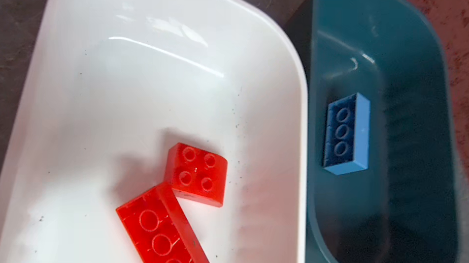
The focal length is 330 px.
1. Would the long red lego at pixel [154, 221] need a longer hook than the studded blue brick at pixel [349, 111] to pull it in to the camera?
No.
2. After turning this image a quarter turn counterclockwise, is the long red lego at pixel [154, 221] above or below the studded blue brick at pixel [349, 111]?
Below.
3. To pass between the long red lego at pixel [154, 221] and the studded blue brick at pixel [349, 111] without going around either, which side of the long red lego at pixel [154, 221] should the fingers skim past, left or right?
Right.
